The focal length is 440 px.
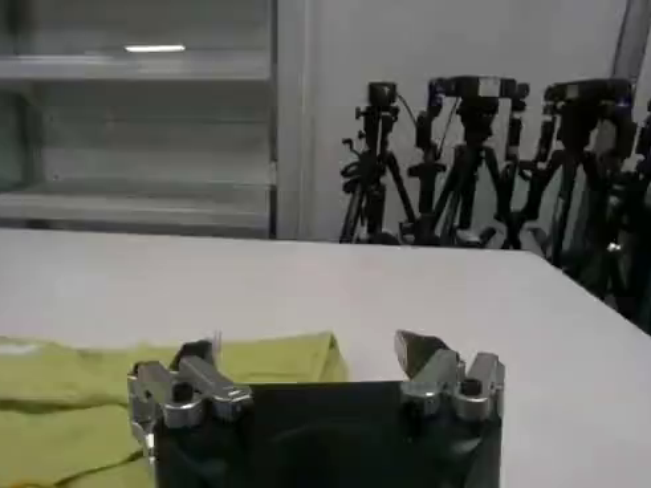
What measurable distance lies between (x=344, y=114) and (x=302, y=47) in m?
0.261

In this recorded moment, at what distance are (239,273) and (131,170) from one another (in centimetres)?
111.5

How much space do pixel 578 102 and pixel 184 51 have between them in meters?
1.153

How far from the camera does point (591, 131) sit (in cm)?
118.2

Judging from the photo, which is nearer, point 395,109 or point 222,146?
point 395,109

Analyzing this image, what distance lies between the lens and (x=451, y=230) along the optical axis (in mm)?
1235

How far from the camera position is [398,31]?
4.908 ft

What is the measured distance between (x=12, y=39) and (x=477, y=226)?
159.6cm

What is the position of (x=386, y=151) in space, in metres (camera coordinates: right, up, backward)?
(0.146, 0.222, -1.075)

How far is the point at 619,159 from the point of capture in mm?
1089

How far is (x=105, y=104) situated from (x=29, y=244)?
960mm

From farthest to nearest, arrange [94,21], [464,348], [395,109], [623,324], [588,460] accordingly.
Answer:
[94,21]
[395,109]
[623,324]
[464,348]
[588,460]

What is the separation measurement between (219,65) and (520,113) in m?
0.833

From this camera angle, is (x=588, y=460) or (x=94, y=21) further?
(x=94, y=21)

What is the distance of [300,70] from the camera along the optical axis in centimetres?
144.1

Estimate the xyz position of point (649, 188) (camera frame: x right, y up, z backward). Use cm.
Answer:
(88.5, 15.0, -124.4)

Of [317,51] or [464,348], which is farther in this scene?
[317,51]

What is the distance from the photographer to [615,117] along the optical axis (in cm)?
106.8

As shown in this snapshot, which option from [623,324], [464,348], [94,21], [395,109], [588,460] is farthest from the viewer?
[94,21]

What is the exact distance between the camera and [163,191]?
52.65 inches

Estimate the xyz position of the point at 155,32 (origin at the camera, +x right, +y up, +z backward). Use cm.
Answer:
(-54.4, 67.6, -138.1)

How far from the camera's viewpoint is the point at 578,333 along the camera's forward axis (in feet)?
1.461

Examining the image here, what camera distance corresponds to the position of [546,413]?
0.324 metres
